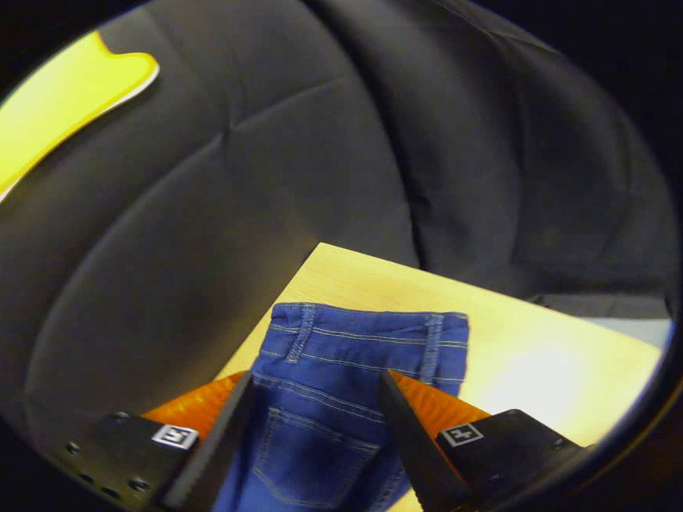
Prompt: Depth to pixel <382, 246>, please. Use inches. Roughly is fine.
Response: Looks like 19 in.

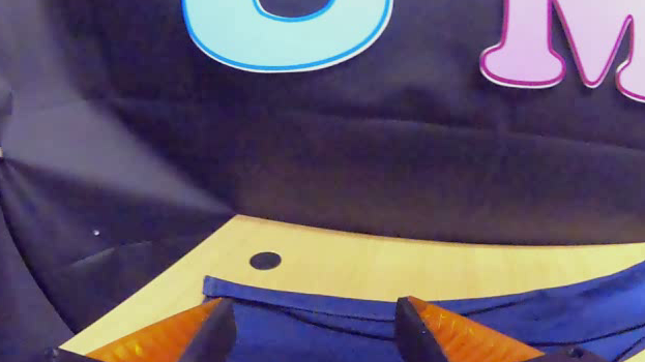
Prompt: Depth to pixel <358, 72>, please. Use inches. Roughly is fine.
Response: Looks like 15 in.

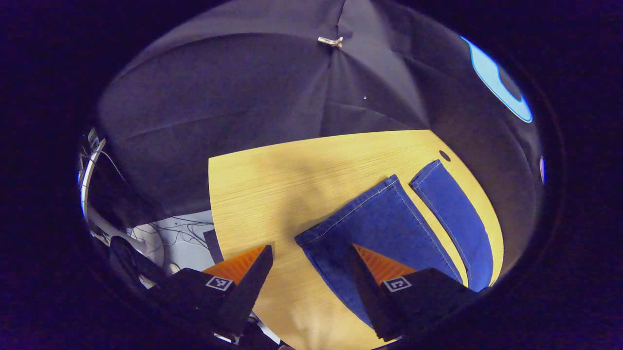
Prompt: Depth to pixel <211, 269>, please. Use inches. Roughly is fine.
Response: Looks like 3 in.

